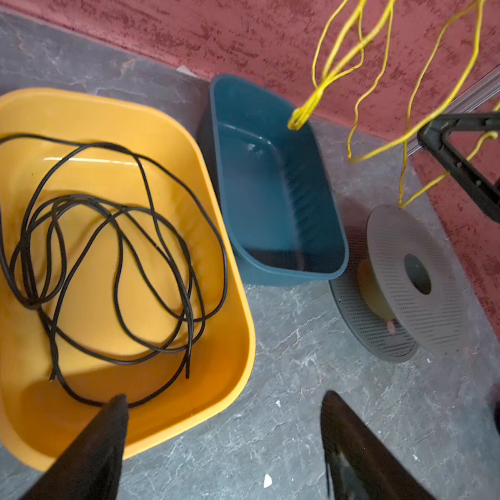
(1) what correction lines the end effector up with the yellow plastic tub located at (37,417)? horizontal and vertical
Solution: Left: 117 millimeters, down: 82 millimeters.
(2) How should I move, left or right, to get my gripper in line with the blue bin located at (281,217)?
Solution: Right.
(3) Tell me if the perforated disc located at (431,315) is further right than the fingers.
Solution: Yes.
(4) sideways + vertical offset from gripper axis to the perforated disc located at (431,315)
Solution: Right: 264 millimeters, down: 141 millimeters.
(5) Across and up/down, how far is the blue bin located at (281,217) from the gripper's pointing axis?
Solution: Right: 84 millimeters, down: 51 millimeters.
